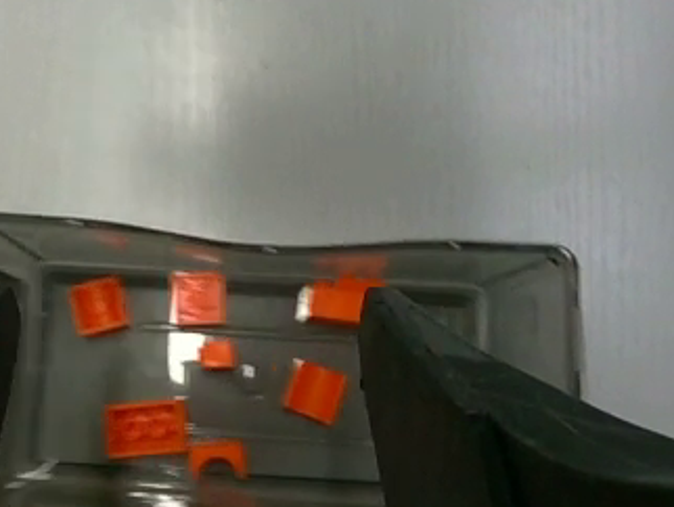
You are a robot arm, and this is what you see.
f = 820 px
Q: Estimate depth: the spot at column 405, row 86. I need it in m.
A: Around 0.291 meters.
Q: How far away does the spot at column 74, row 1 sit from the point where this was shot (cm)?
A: Estimated at 27.9 centimeters.
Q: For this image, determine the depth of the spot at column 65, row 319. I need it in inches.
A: It's 10.3 inches away.
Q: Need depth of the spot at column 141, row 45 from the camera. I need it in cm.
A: 28.0 centimeters or so.
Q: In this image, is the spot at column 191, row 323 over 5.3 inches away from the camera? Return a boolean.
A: True
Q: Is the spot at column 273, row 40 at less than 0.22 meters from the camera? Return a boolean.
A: False
